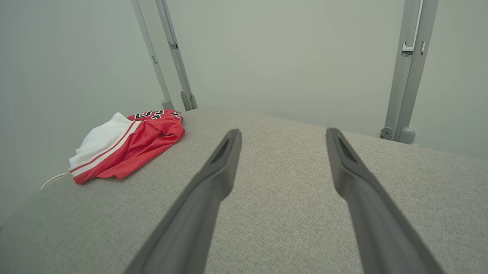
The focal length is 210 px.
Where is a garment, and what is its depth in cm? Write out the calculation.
Location: (125, 143)
Edge pixels: (73, 177), (172, 110)
Size in the image = sqrt((172 - 73)^2 + (177 - 110)^2) = 120 px
True size: about 24.3 cm
Depth = focal length * true size / size in the image = 210 * 24.3 / 120 = 42.5 cm
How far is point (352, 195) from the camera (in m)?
0.079
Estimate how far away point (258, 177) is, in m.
0.340
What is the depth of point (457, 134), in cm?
59.4
